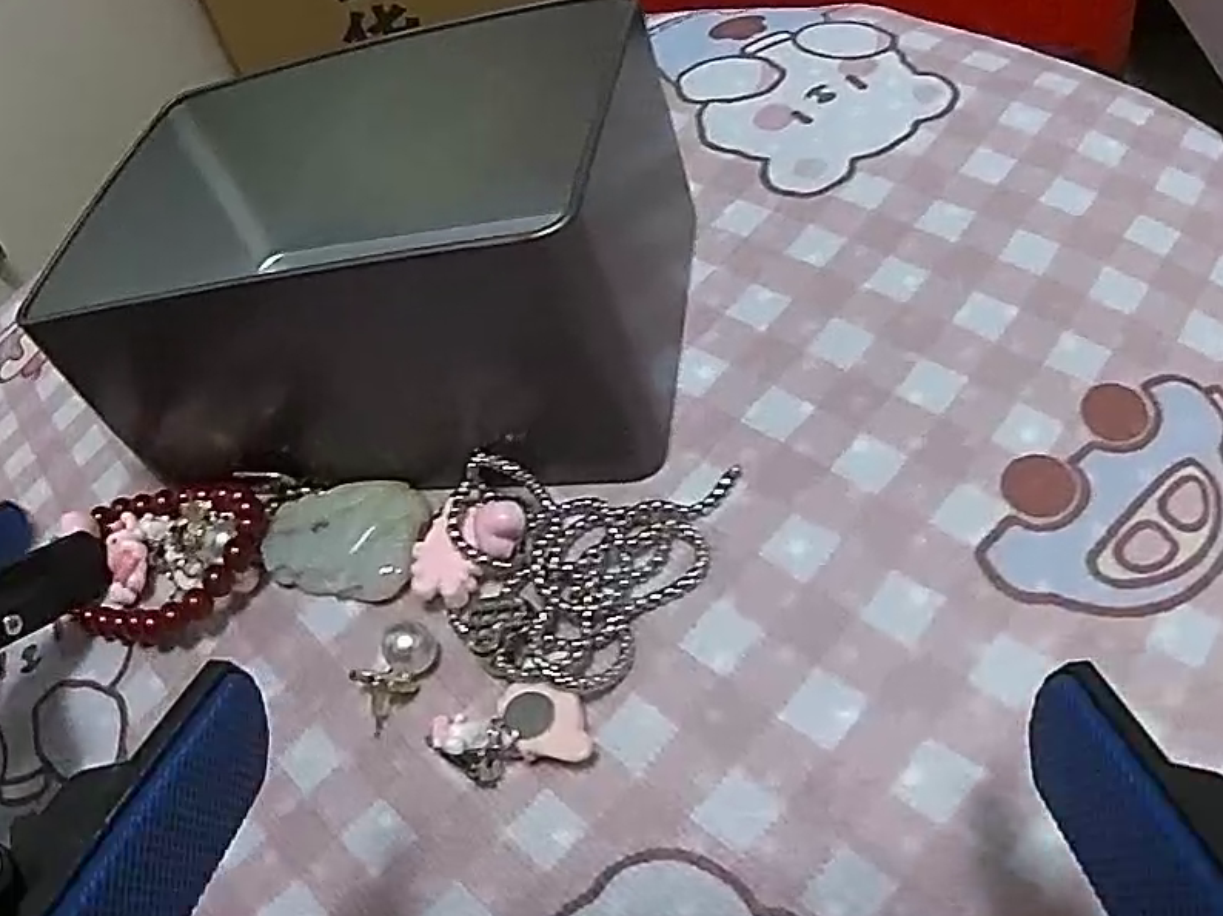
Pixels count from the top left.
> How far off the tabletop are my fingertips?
0.040 m
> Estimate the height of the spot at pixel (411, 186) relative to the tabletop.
0.017 m
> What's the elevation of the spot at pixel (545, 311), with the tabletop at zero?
0.050 m
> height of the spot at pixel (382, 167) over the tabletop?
0.026 m
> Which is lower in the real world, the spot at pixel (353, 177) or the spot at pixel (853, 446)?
The spot at pixel (853, 446)
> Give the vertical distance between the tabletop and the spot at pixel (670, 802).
0.000 m
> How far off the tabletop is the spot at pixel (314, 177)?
0.027 m
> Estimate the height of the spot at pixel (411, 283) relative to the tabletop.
0.060 m
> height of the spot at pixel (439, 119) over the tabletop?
0.038 m
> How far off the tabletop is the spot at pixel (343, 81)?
0.057 m
